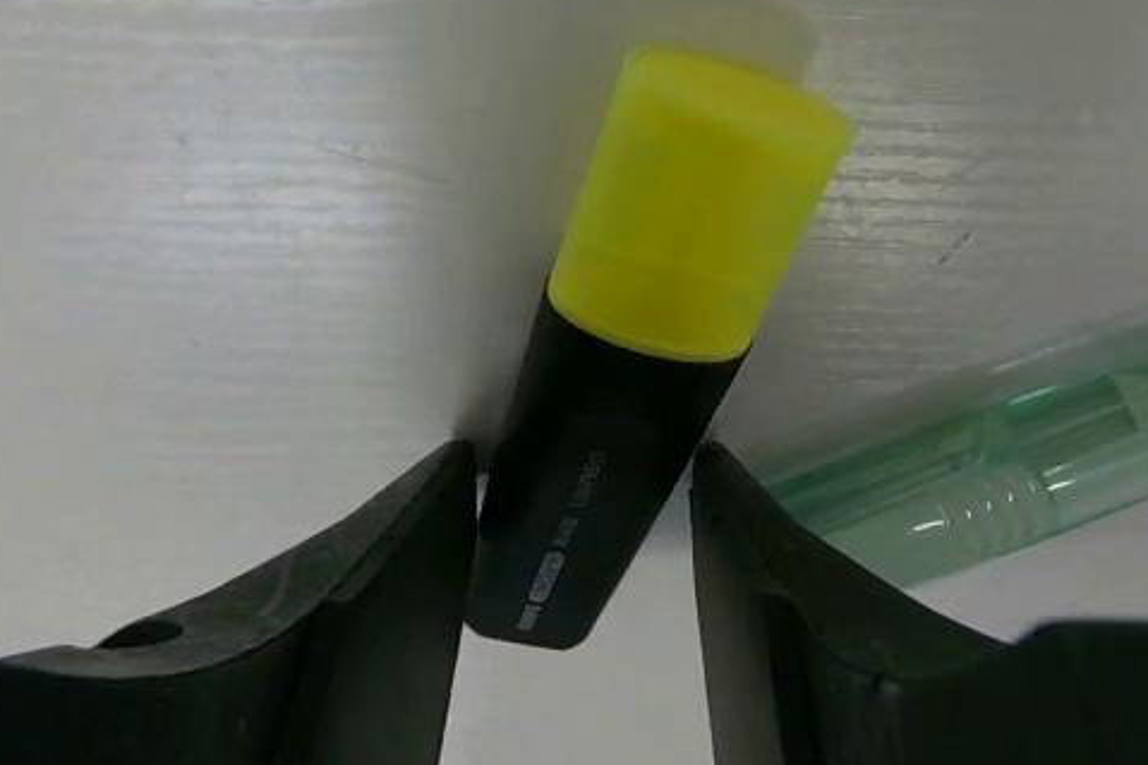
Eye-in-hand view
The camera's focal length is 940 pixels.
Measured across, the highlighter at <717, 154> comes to 2.6 centimeters.
